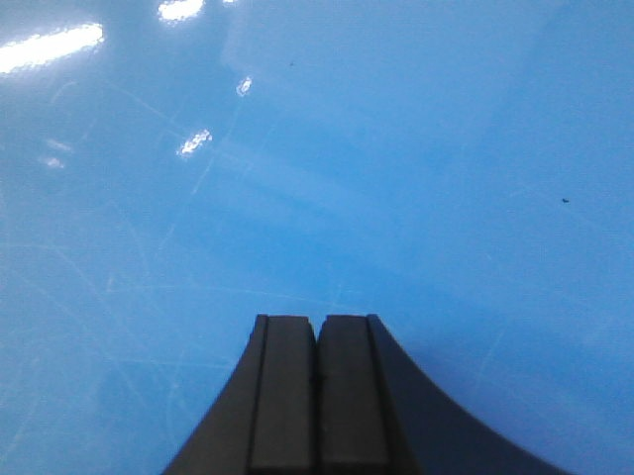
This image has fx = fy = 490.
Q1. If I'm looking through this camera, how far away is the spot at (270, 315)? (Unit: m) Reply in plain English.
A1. The spot at (270, 315) appears at a camera distance of 0.161 m.

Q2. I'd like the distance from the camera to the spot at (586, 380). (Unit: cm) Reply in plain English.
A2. The distance from the camera to the spot at (586, 380) is 16.1 cm.

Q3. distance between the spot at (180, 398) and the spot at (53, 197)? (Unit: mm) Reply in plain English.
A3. The direct distance between the spot at (180, 398) and the spot at (53, 197) works out to 84 mm.

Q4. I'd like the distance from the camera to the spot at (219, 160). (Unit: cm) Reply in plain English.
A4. From the lens, the spot at (219, 160) is about 18.3 cm away.

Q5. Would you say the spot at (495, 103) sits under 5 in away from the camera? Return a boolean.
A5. False

